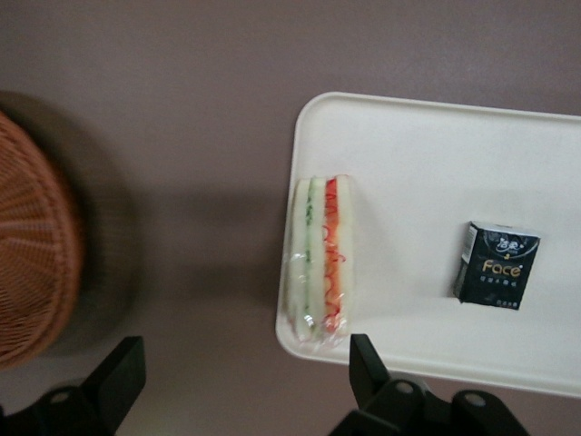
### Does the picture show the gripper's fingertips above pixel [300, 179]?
No.

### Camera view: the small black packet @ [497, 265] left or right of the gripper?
right

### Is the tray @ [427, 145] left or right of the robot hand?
right

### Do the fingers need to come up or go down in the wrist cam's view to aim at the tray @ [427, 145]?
up

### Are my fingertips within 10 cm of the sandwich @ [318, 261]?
No.

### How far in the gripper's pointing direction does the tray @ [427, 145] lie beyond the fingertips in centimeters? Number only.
17.1

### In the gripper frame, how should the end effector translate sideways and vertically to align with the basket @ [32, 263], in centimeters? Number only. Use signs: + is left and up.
(26.0, -2.5)

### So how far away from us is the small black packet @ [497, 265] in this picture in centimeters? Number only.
30.9

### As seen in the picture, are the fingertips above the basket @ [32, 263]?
No.

